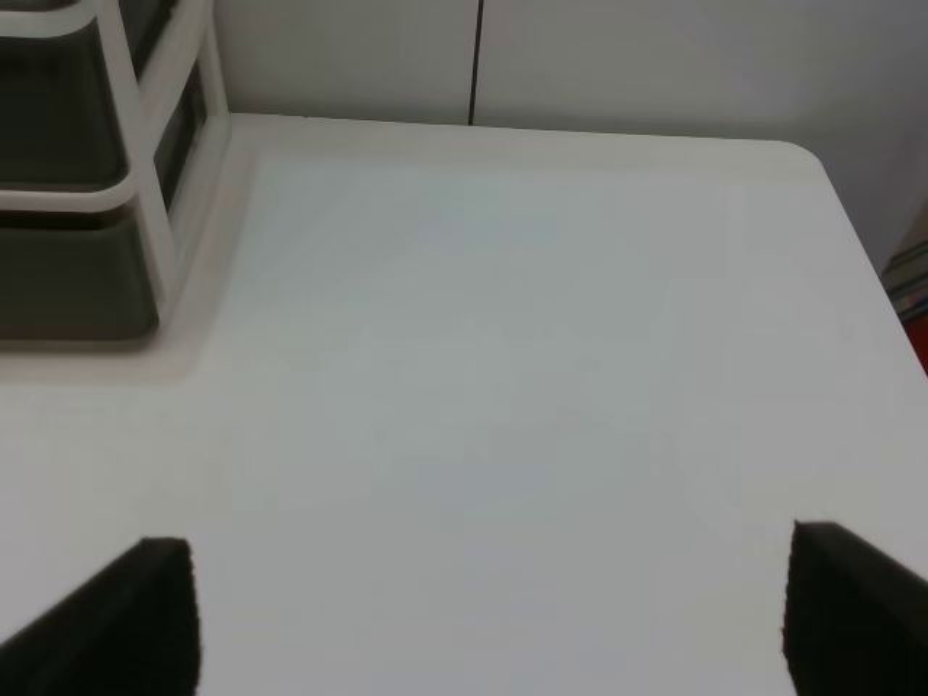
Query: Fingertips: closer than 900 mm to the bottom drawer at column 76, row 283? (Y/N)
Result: Y
